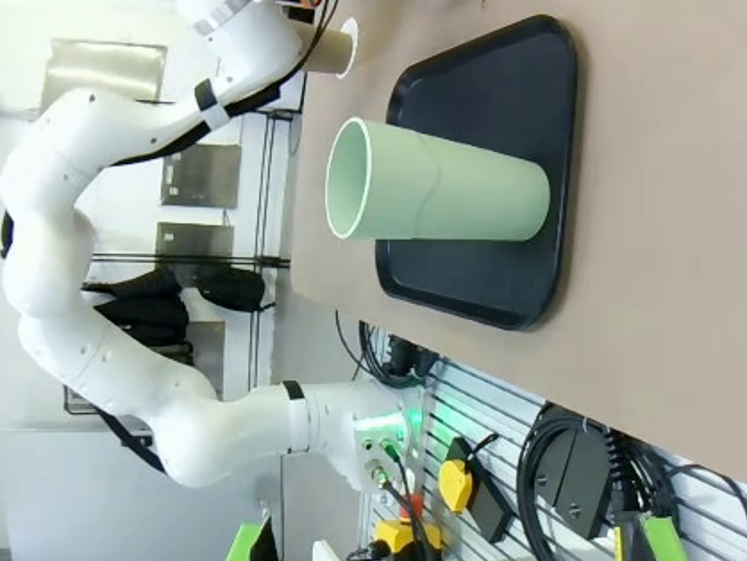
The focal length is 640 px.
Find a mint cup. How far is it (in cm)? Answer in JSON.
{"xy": [397, 183], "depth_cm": 42.0}
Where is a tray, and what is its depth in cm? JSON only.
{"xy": [501, 93], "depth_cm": 54.9}
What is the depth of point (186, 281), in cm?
386.0
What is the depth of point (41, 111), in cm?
333.8
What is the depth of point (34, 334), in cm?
78.2
